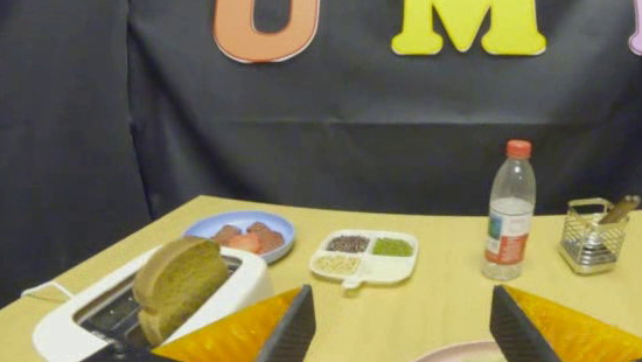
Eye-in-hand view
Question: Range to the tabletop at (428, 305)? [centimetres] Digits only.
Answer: 48.4

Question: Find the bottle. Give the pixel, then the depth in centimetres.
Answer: (510, 211), 45.8 cm

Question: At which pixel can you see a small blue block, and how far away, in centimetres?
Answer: no small blue block in this image

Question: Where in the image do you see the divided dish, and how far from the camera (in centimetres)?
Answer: (364, 257), 60.2 cm

